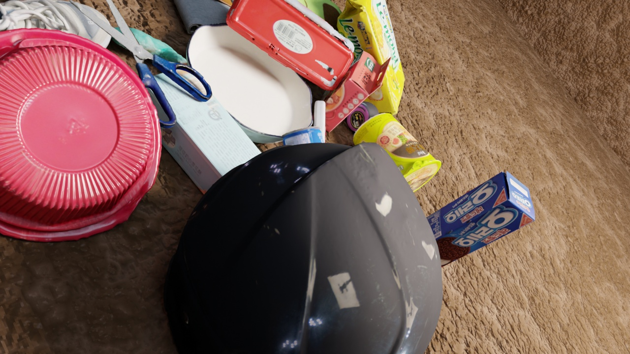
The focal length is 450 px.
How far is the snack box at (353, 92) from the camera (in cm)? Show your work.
Edge pixels: (389, 58), (328, 132)
True size ≈ 16.1 cm
Apparent size = √((389 - 328)² + (132 - 58)²) = 96 px
Distance from the camera = focal length · true size / apparent size = 450 · 16.1 / 96 = 75.5 cm
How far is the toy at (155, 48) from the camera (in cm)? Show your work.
Edge pixels: (131, 32), (186, 60)
True size ≈ 7.9 cm
Apparent size = √((186 - 131)² + (60 - 32)²) = 62 px
Distance from the camera = focal length · true size / apparent size = 450 · 7.9 / 62 = 57.3 cm
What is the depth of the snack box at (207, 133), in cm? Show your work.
Edge pixels: (156, 74), (233, 168)
True size ≈ 14.6 cm
Apparent size = √((233 - 156)² + (168 - 74)²) = 122 px
Distance from the camera = focal length · true size / apparent size = 450 · 14.6 / 122 = 53.9 cm
